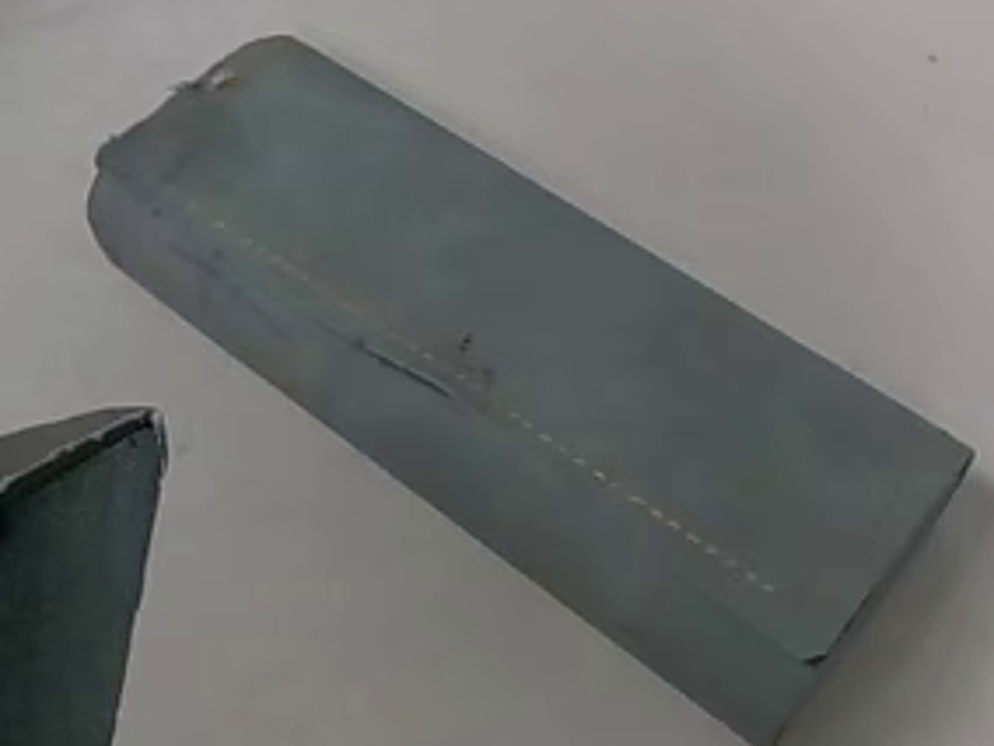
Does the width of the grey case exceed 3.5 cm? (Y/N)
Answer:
Y
